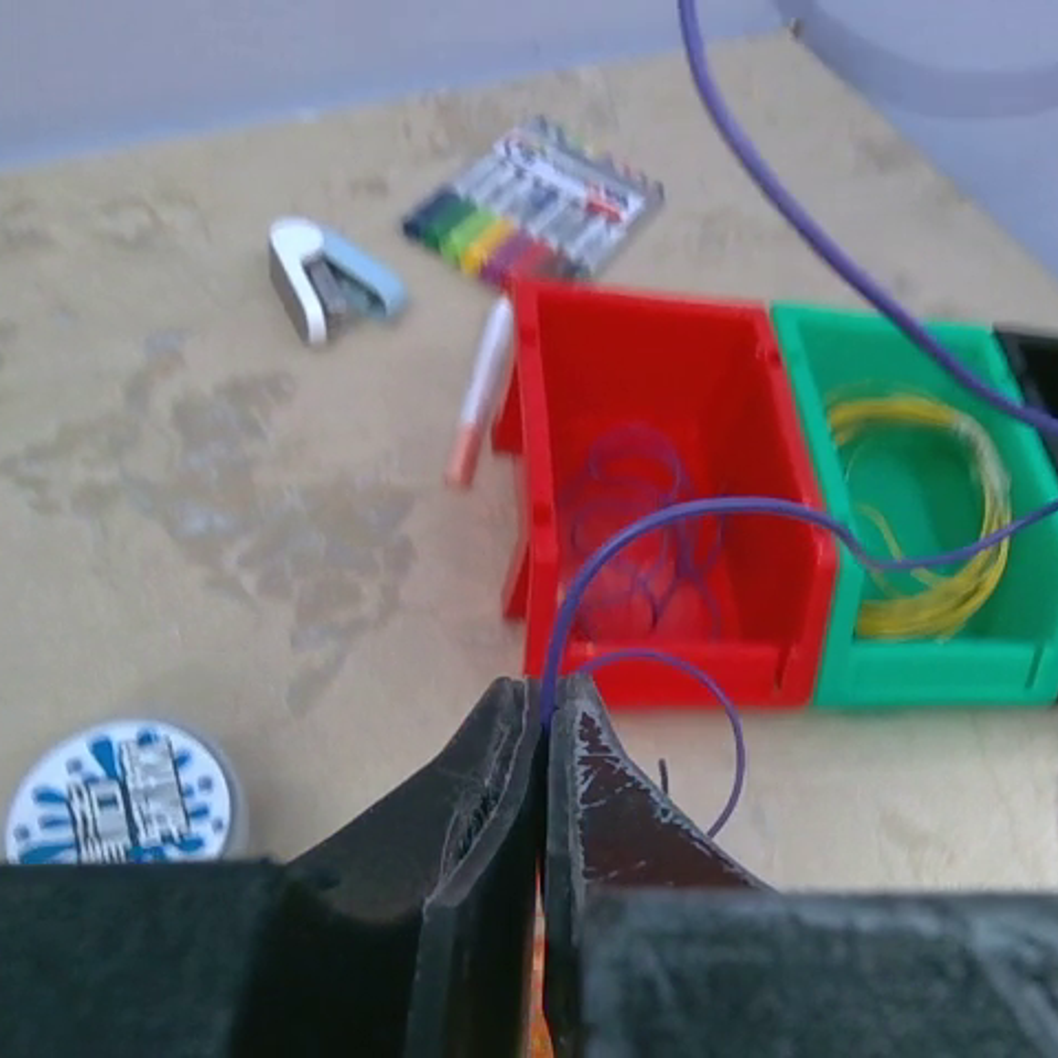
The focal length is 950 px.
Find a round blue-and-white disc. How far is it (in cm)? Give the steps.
Pixel: (124, 794)
Edge pixels: (16, 791), (236, 791)
Span in the image = 236 - 16 = 220 px
True span ≈ 5.9 cm
Distance = focal length * true span / span in the image = 950 * 5.9 / 220 = 25.5 cm
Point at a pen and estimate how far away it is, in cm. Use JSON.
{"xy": [481, 386], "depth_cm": 46.6}
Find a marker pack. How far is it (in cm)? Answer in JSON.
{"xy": [534, 197], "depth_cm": 54.6}
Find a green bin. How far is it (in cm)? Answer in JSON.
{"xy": [940, 662], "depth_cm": 39.7}
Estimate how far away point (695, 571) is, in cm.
44.2
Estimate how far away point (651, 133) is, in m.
0.628
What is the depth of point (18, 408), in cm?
40.8
